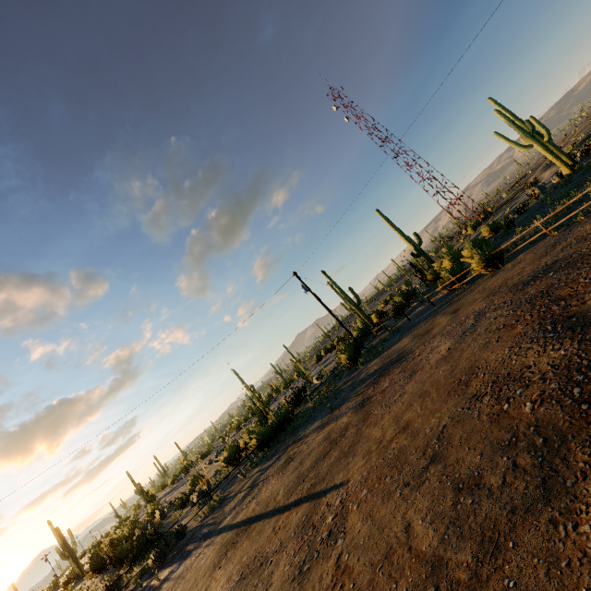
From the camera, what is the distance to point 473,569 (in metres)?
3.04

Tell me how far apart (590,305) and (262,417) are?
97.5 feet

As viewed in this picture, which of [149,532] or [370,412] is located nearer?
[370,412]

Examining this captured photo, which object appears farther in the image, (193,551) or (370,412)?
(193,551)

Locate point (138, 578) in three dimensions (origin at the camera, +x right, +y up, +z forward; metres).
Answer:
(-7.54, -13.64, 14.24)

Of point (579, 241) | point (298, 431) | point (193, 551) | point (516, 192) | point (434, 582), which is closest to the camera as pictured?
point (434, 582)

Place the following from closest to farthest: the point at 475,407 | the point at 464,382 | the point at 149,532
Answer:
the point at 475,407 < the point at 464,382 < the point at 149,532

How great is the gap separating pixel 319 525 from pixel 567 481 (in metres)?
4.90

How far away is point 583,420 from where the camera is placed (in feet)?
11.6

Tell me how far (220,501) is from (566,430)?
17.3 metres

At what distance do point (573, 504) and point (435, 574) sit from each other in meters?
1.64

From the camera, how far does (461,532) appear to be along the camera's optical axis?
348cm

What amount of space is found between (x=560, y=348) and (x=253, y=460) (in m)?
18.8

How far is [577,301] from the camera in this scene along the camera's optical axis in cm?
586

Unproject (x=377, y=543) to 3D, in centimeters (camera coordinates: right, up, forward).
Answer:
(122, -371, 442)

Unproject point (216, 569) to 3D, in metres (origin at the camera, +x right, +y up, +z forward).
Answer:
(-2.26, -7.85, 8.48)

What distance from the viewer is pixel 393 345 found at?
17.7m

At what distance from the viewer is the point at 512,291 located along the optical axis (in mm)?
9539

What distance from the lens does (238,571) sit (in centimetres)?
718

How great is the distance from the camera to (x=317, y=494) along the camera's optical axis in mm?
7598

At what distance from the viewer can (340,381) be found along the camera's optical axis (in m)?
21.0

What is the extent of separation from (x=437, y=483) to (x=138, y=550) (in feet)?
70.7

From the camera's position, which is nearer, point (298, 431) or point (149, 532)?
point (298, 431)
